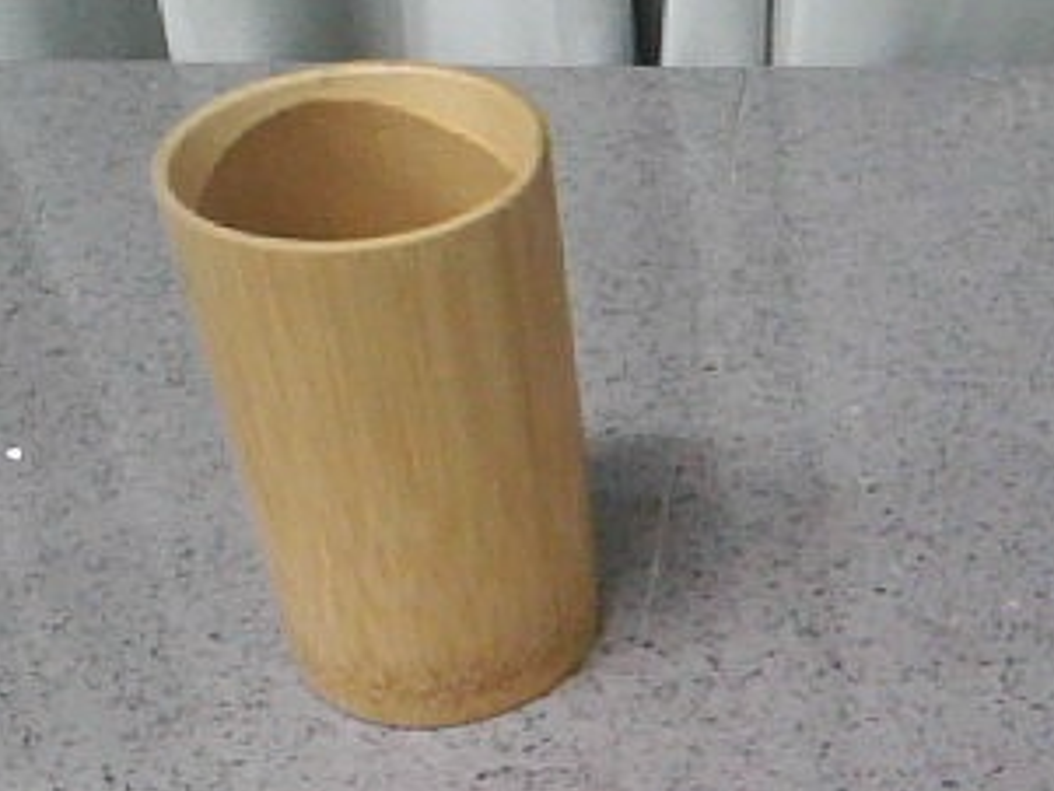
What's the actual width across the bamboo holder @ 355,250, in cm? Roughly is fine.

7

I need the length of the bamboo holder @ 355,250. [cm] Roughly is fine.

15

